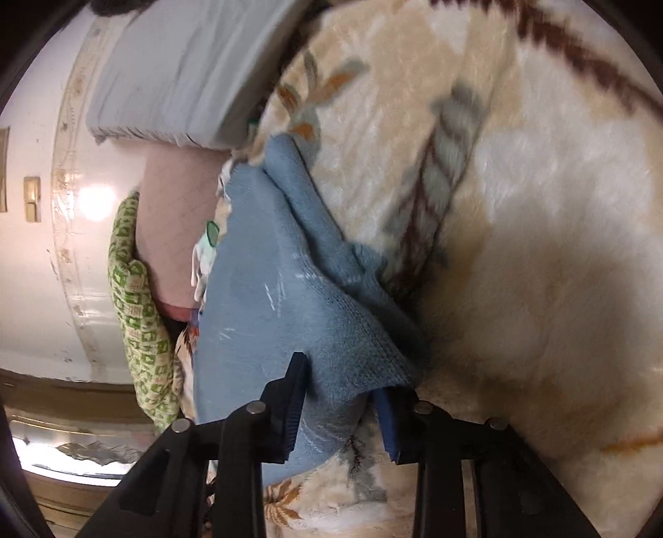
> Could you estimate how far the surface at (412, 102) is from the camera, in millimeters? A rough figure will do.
107 millimetres
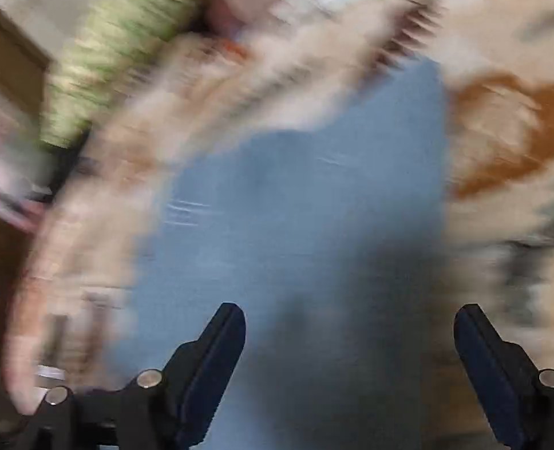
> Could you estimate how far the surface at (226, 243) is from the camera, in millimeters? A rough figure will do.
260 millimetres
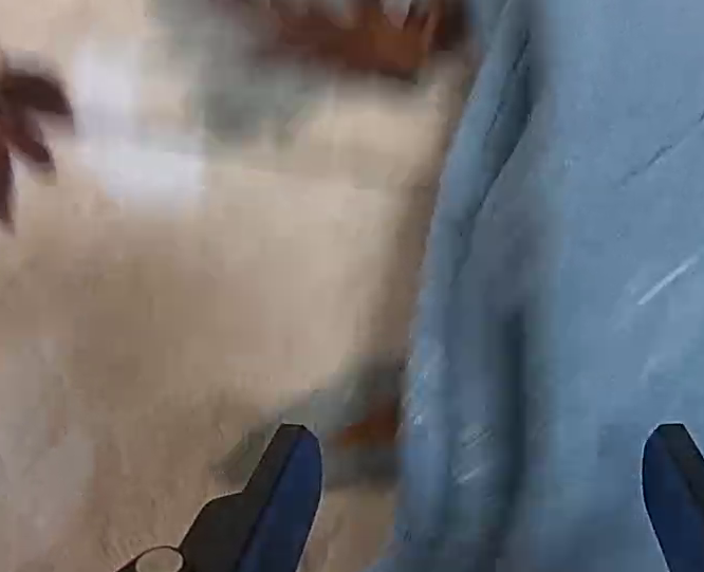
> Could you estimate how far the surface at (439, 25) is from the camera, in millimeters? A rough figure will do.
224 millimetres
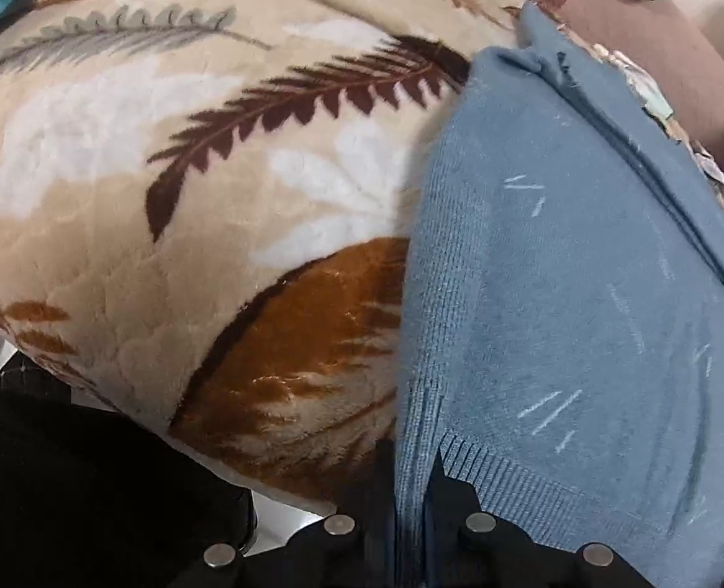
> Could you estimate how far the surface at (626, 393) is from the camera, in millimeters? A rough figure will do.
166 millimetres
